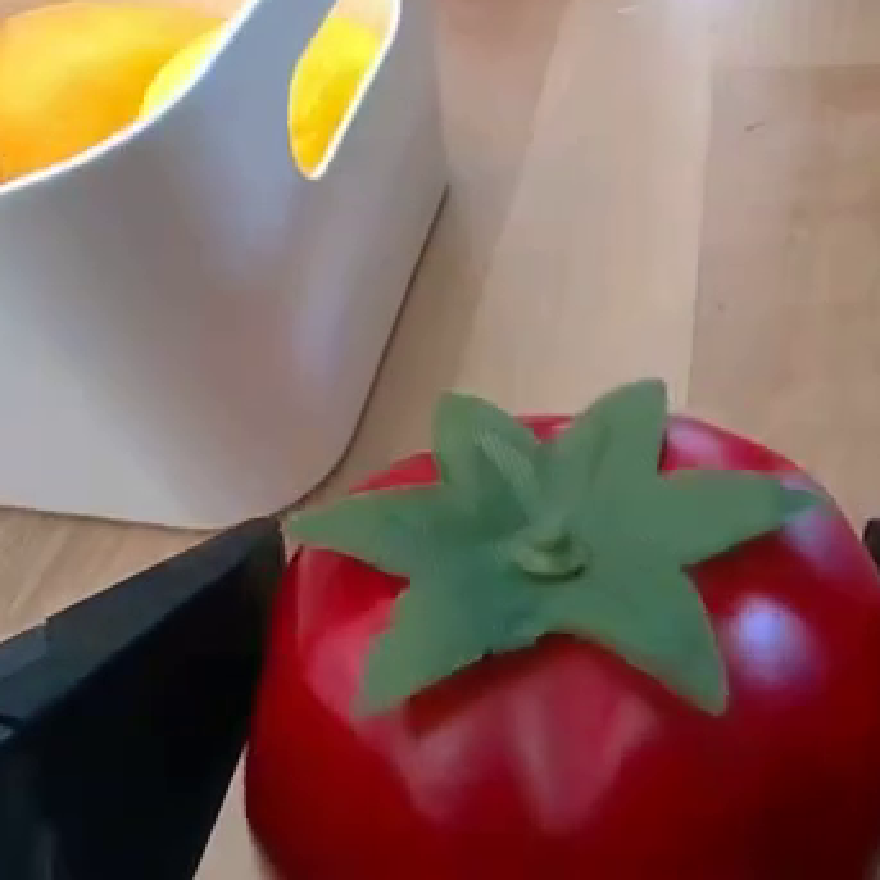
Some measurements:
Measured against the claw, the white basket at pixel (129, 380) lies left.
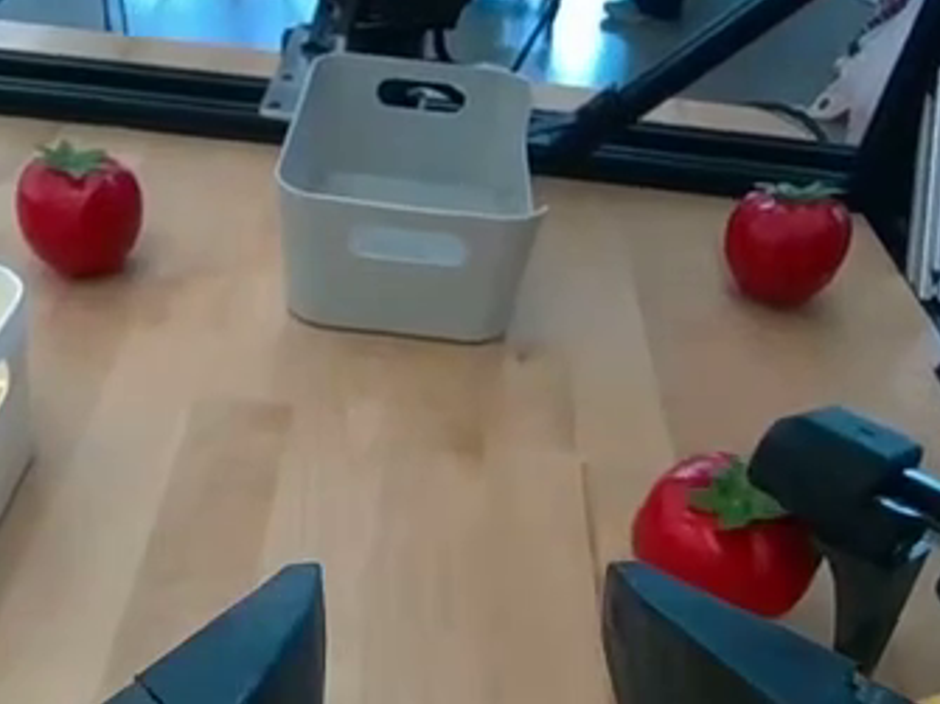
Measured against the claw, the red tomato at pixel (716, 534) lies right.
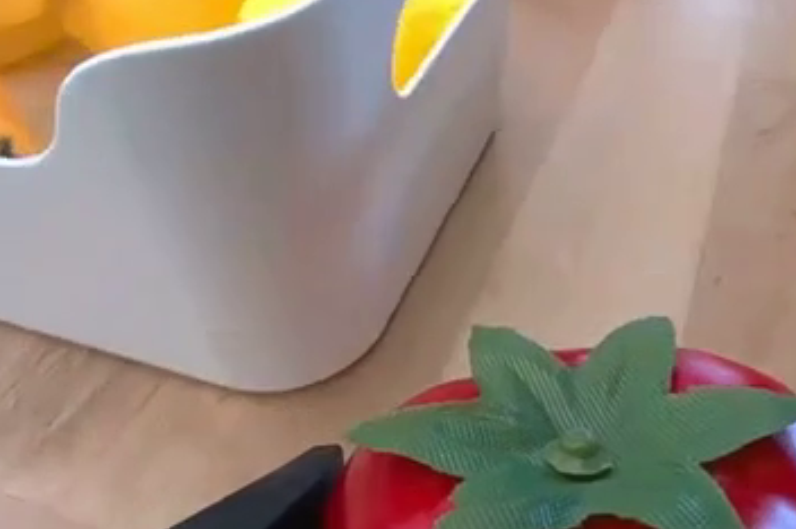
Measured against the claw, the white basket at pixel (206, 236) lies left.
